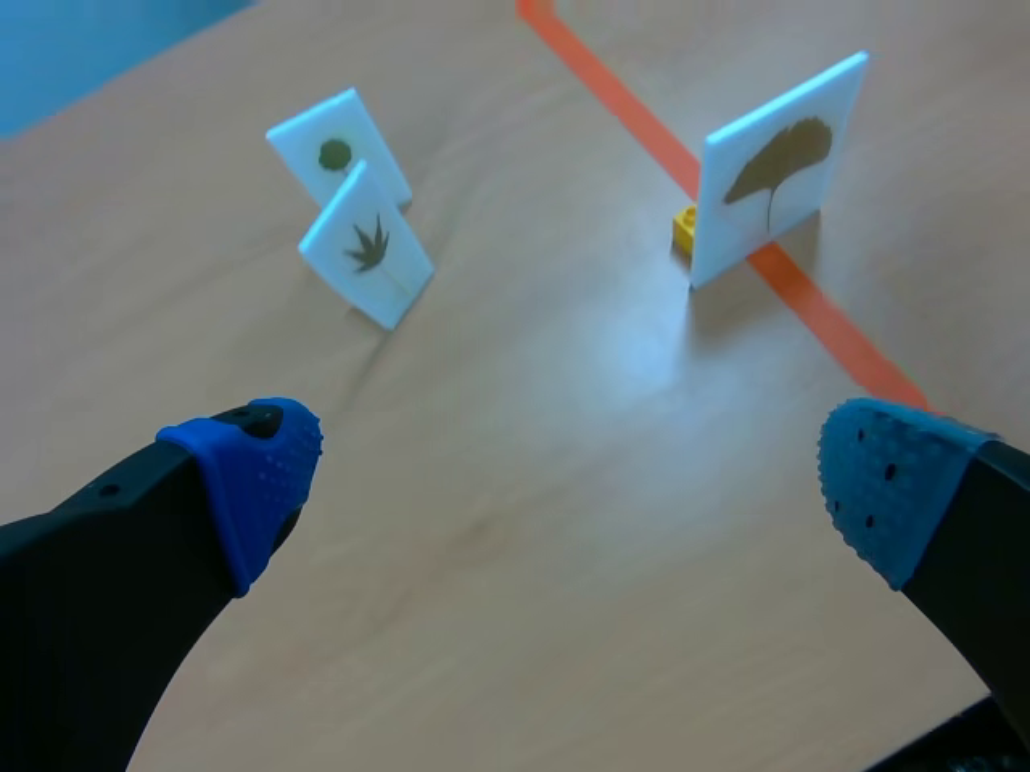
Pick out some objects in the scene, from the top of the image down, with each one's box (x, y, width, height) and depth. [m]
orange tape strip: [518, 0, 411, 409], 0.333 m
white square leaf card: [690, 51, 179, 237], 0.301 m
white square leaf card: [266, 88, 146, 119], 0.367 m
white square leaf card: [299, 161, 136, 169], 0.335 m
yellow plastic block: [673, 204, 24, 53], 0.352 m

